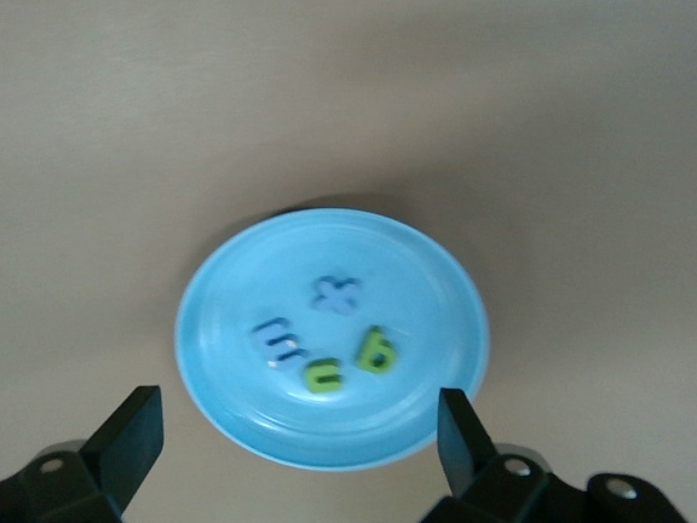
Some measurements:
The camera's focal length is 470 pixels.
my fingertips and the blue plate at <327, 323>: how far apart?
157 mm.
the small green letter at <378, 354> less than 300 mm from the end effector fingertips
Yes.
